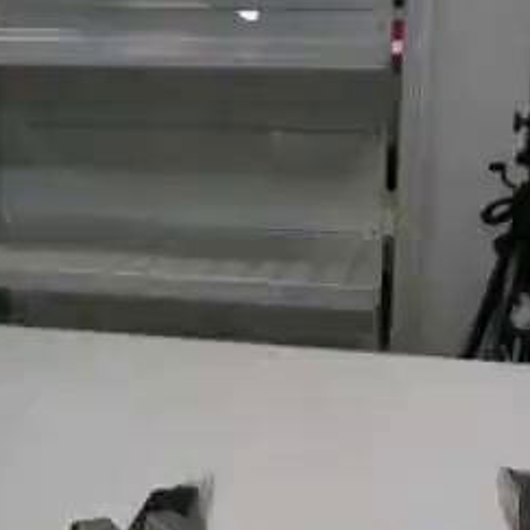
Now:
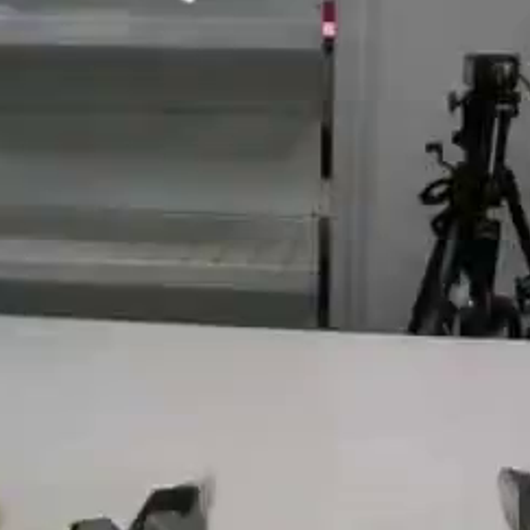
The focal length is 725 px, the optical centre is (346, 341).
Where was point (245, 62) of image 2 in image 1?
[310, 81]
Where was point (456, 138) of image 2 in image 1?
[521, 158]
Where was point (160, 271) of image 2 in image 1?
[223, 286]
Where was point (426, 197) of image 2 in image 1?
[488, 216]
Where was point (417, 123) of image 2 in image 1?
[482, 142]
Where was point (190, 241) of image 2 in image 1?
[252, 256]
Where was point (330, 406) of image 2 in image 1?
[397, 430]
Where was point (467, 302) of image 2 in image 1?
out of view
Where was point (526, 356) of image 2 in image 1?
out of view
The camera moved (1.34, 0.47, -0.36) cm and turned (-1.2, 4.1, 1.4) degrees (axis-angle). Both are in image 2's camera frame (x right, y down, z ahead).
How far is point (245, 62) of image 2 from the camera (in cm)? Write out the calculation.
Match in image 1: (310, 81)
Lens distortion: small
With the camera's turn undone = (310, 81) rotated by (1.2, -4.1, -1.4) degrees = (251, 64)
Shift in x = 251 - 245 = 6 px, too small to triangulate
Estimated depth ~ 139.7 cm
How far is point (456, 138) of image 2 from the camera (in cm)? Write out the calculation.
Match in image 1: (521, 158)
Lens distortion: small
With the camera's turn undone = (521, 158) rotated by (1.2, -4.1, -1.4) degrees = (463, 141)
Shift in x = 463 - 456 = 7 px, too small to triangulate
Estimated depth ~ 122.1 cm
